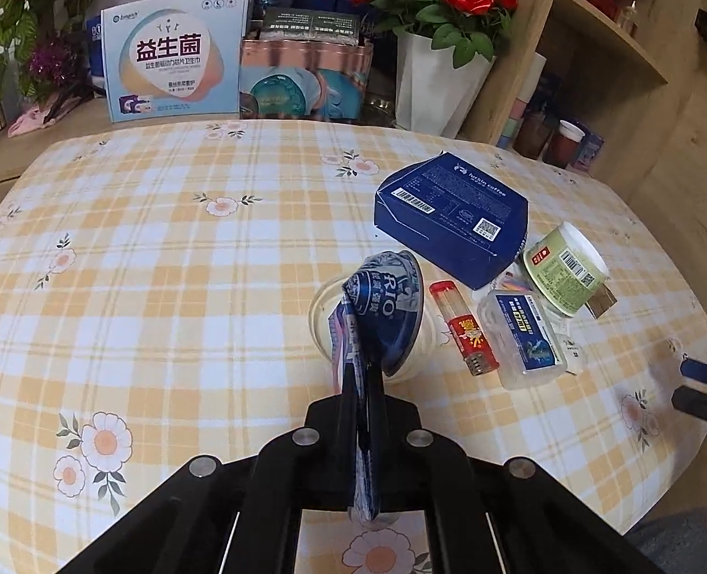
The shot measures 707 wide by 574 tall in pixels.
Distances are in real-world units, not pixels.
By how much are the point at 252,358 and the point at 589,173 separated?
3.053 ft

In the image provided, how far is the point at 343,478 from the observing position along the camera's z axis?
0.060 m

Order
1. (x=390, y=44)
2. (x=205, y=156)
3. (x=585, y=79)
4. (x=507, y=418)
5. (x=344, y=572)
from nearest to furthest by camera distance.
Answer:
(x=344, y=572) → (x=507, y=418) → (x=205, y=156) → (x=390, y=44) → (x=585, y=79)

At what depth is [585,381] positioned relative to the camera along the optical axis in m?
0.236

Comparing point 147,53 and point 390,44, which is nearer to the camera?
point 147,53

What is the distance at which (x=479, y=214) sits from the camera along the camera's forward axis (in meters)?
0.292

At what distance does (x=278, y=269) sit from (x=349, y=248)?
6.6 centimetres

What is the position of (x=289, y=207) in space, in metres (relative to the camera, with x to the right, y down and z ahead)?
(-0.061, -0.077, 0.310)

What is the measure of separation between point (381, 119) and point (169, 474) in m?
0.625

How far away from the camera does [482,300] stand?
27.1 cm

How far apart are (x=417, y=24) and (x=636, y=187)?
71.1cm

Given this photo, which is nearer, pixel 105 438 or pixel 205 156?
pixel 105 438

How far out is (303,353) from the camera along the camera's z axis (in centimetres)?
21.4

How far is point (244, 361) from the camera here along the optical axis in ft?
0.664

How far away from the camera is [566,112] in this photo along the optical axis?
0.689m

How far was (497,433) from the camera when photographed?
7.74 inches

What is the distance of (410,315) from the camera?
105 millimetres

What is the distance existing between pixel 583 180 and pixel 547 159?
0.099 m

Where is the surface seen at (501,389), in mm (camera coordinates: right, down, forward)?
(109, 76, 220)

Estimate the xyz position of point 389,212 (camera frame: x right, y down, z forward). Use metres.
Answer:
(0.031, -0.065, 0.285)

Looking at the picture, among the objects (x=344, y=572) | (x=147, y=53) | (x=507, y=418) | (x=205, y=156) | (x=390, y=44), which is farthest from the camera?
(x=390, y=44)

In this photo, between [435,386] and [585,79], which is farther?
[585,79]

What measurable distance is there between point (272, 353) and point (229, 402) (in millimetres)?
44
